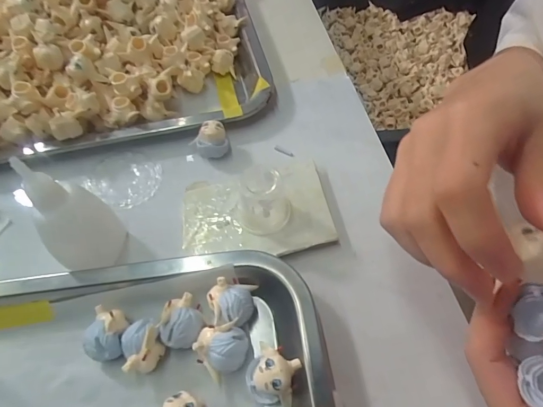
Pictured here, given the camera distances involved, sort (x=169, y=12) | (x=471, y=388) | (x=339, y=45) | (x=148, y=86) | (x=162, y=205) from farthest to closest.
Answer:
(x=339, y=45) → (x=169, y=12) → (x=148, y=86) → (x=162, y=205) → (x=471, y=388)

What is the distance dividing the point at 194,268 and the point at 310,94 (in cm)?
19.3

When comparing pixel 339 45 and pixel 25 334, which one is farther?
pixel 339 45

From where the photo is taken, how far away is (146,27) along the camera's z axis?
335 mm

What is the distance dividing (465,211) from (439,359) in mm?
125

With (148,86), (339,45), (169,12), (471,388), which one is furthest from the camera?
(339,45)

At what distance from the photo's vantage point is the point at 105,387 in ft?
0.674

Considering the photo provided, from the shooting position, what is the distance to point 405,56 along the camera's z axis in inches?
24.20

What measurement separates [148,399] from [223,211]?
0.122 metres

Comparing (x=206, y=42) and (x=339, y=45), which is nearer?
(x=206, y=42)

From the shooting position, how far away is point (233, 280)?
22.7 cm

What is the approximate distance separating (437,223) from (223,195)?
153 mm

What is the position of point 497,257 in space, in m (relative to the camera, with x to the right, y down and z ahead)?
(0.083, 0.020, 0.135)

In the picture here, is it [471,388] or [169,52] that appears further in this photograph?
[169,52]

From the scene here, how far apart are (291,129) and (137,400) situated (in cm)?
22.0

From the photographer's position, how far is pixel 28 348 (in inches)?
8.60

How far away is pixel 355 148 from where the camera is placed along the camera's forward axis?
0.294 meters

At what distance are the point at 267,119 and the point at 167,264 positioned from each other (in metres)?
0.154

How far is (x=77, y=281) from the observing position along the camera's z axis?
8.67 inches

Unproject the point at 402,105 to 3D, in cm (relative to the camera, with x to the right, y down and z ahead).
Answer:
(20.4, -15.3, 56.9)

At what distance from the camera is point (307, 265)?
0.243 metres

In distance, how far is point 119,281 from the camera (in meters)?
0.221

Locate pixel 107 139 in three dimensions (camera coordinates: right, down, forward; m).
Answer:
(-0.129, -0.050, 0.287)
